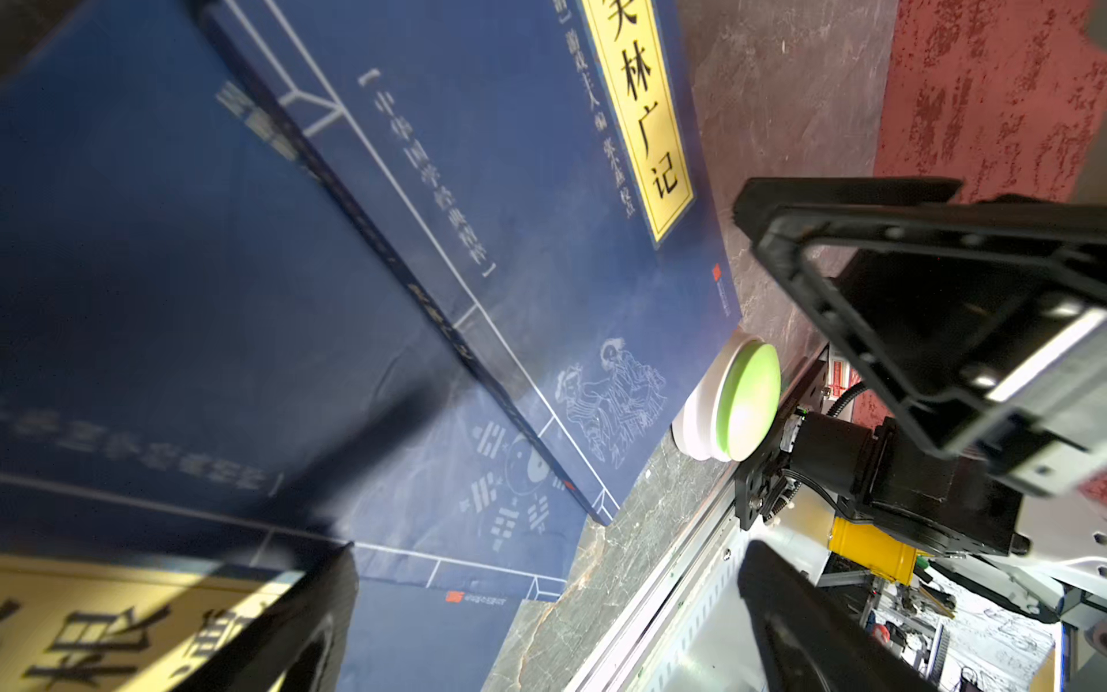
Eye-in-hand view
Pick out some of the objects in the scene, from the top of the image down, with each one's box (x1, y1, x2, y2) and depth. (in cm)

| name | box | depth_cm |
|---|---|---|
| blue book | [202, 0, 740, 524] | 11.1 |
| blue book | [0, 0, 586, 600] | 7.5 |

